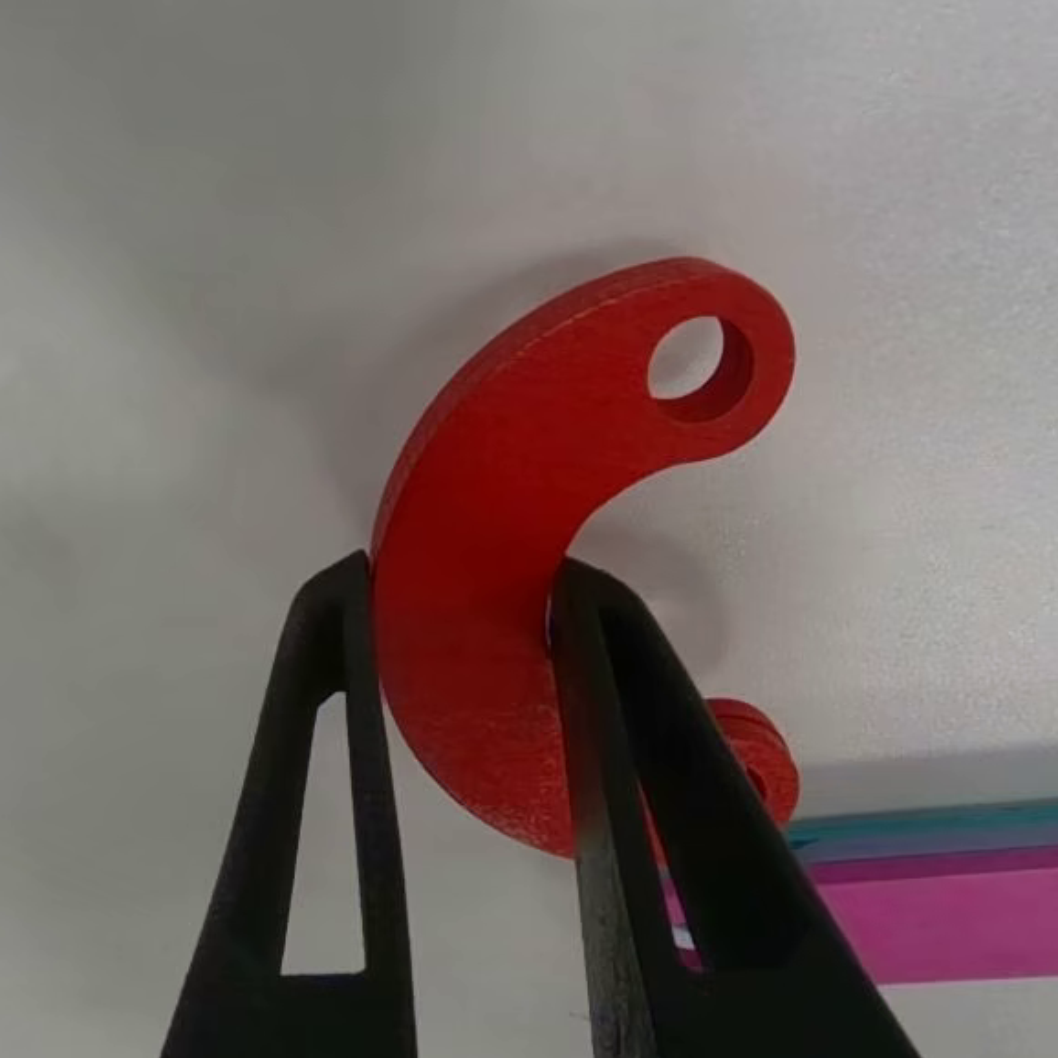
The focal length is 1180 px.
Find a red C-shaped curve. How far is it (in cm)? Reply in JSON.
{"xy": [544, 432], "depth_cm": 11.9}
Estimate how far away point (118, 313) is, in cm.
14.0
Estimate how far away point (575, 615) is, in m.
0.119
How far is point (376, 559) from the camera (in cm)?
12.5
